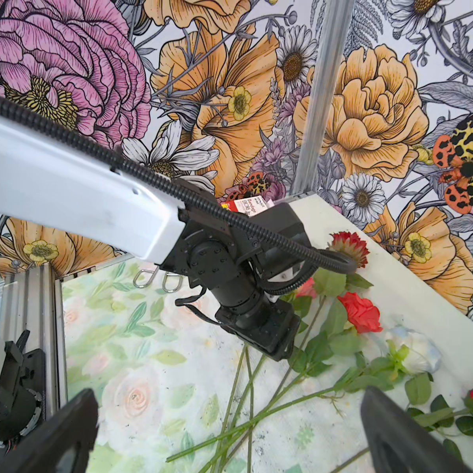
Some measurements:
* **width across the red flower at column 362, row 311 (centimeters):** 5
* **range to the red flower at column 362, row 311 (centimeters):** 46
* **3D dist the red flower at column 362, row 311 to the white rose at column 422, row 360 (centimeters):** 10
